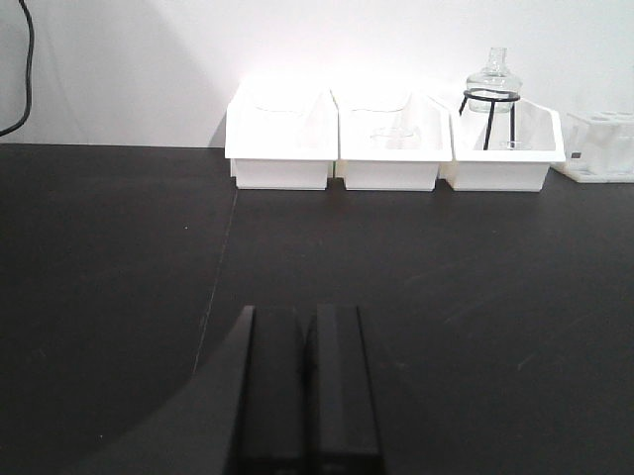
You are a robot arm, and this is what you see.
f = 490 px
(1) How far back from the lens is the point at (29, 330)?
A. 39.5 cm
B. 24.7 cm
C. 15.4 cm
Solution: A
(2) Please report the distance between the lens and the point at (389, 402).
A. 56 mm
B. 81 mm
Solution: B
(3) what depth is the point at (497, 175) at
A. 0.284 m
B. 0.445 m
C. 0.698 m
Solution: C
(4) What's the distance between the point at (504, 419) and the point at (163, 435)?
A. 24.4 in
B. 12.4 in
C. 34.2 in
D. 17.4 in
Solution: B
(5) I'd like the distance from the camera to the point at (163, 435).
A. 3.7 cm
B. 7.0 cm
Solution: B
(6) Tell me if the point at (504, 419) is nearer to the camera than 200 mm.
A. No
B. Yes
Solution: A
